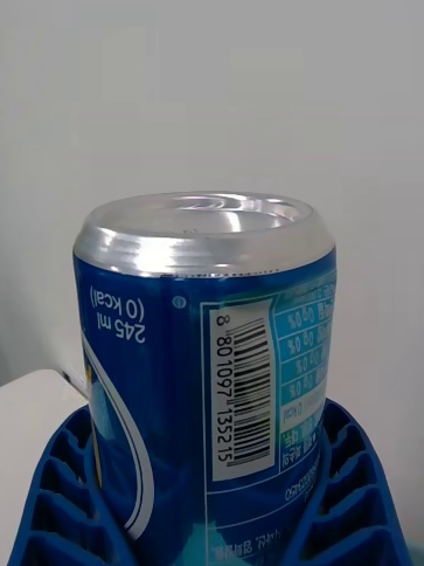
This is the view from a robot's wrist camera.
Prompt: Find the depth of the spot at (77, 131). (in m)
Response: Around 0.529 m.

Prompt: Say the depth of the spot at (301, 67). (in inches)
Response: 11.2 in from the camera.

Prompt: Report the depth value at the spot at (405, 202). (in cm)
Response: 26.8 cm or so.

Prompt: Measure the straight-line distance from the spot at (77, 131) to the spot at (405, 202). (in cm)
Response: About 39.9 cm apart.

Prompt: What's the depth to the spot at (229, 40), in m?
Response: The camera is 0.319 m from the spot at (229, 40).

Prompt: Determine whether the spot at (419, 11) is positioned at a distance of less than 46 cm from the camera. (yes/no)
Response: Yes

